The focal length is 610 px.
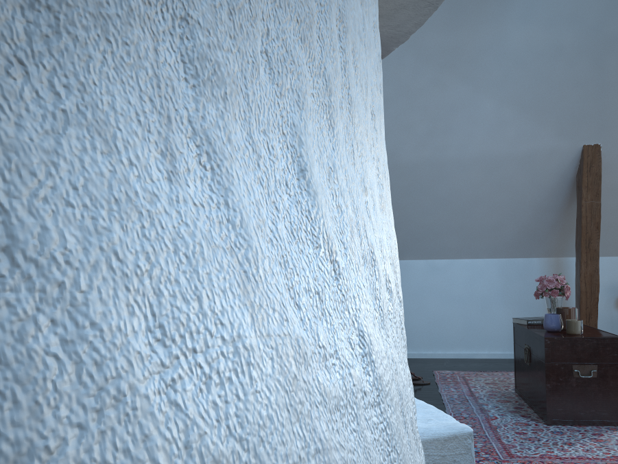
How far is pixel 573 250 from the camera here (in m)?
5.65

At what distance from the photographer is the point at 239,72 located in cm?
26

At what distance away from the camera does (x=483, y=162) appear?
17.0 feet

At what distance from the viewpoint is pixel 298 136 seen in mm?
308

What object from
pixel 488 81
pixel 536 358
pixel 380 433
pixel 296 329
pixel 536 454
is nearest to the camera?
pixel 296 329

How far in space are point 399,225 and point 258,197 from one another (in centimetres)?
550

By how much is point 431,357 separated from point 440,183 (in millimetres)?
1701

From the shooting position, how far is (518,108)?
15.9ft

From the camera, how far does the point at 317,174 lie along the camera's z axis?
32 centimetres

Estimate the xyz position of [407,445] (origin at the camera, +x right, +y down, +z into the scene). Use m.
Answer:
(0.06, 0.13, 0.36)

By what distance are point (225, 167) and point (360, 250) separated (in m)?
0.16

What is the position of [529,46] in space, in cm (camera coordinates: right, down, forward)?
(165, -139, 454)

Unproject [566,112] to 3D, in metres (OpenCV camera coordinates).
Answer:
(2.05, -0.95, 4.83)

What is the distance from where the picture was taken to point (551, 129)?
4935 millimetres

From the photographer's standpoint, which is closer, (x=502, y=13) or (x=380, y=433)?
(x=380, y=433)

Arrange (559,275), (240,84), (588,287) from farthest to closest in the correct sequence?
(588,287), (559,275), (240,84)

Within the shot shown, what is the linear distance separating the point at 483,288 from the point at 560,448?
2954 millimetres

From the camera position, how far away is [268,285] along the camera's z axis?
0.74ft

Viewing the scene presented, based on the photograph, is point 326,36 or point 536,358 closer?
point 326,36

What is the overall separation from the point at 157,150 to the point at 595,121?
5286 millimetres

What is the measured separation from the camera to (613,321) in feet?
18.4

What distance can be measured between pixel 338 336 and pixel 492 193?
17.5 feet

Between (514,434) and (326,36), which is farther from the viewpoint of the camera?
(514,434)
